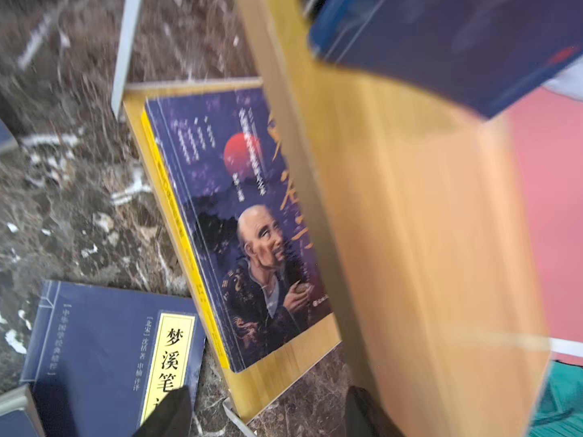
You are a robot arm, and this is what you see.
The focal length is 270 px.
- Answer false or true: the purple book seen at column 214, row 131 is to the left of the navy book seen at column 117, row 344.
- False.
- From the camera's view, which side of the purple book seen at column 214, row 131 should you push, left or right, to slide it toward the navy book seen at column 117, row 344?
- Right.
